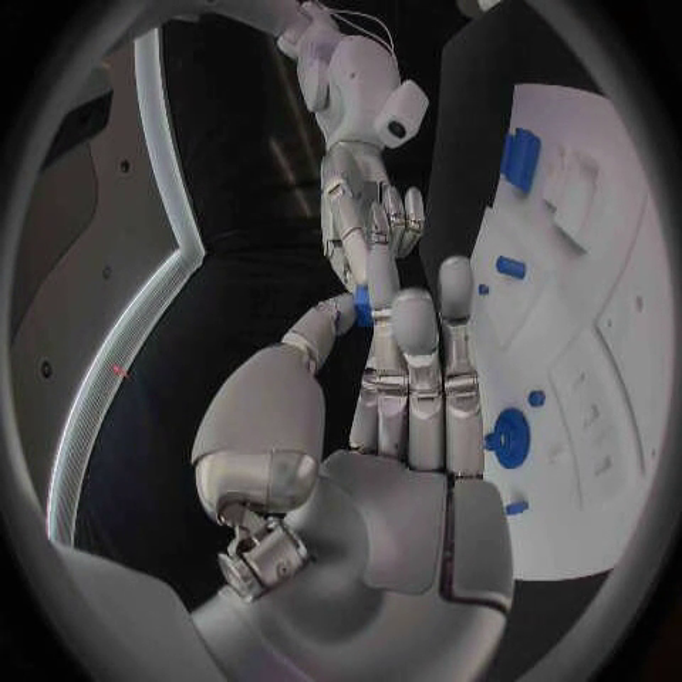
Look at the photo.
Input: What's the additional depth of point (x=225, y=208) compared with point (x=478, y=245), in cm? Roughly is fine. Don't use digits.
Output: Seventy-nine centimetres
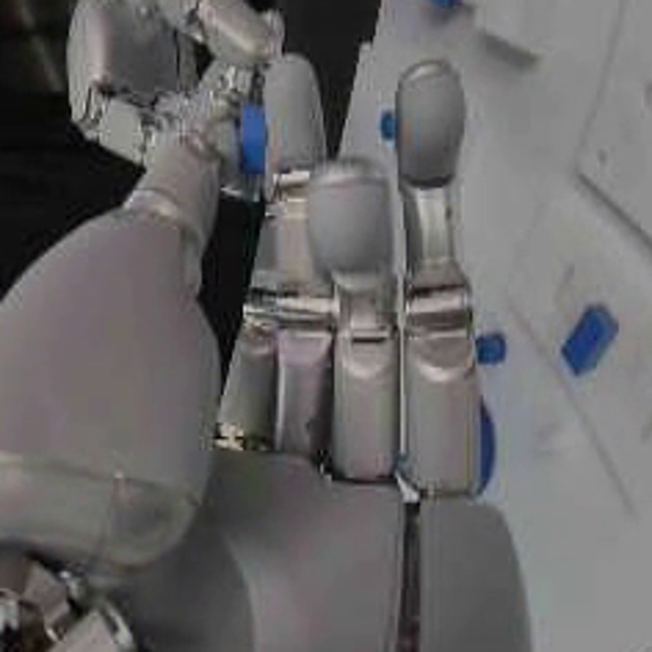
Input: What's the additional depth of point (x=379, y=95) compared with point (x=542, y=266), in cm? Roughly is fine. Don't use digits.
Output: Thirteen centimetres
